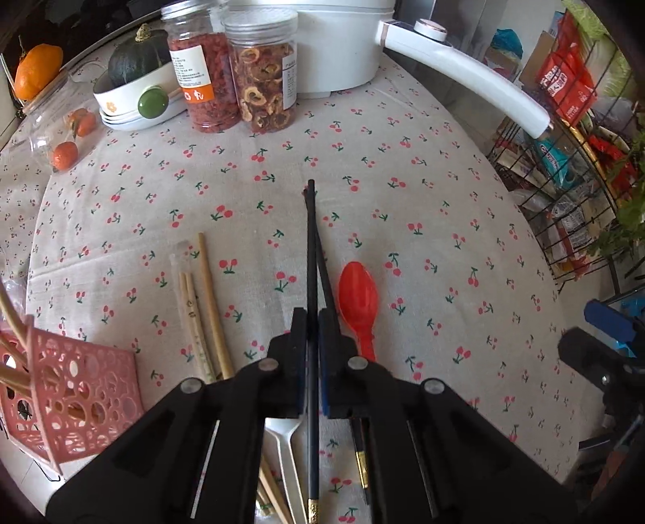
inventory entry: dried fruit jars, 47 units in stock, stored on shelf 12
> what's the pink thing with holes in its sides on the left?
a plastic basket
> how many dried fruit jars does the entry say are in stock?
the entry lists 47 units in stock.
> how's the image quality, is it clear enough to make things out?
yes, it's fairly sharp and well lit, with some wide-angle distortion.
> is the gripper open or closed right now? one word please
closed
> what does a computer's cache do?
it keeps frequently used data close at hand so it can be accessed faster.
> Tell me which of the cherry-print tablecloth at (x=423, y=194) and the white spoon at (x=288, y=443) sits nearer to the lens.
the white spoon
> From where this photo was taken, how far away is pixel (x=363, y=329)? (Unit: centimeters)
15.3 centimetres
